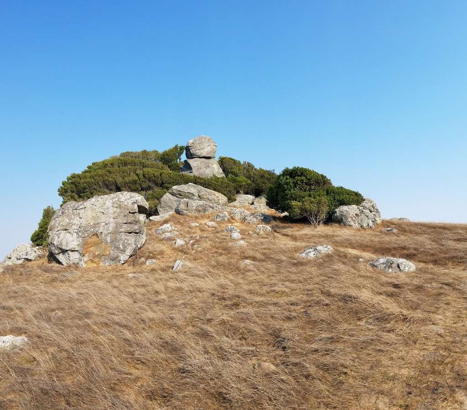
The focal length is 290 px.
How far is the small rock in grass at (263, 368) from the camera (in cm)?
444.1
